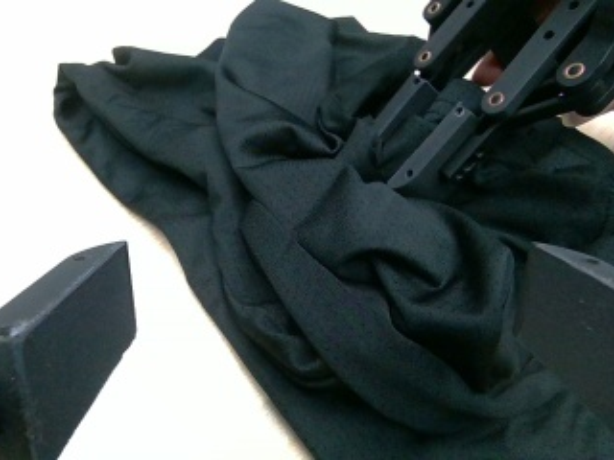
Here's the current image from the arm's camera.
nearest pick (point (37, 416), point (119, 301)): Point (37, 416)
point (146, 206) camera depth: 17.8 cm
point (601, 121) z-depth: 26.1 cm
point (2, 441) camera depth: 5.9 cm
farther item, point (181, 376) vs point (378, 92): Point (378, 92)
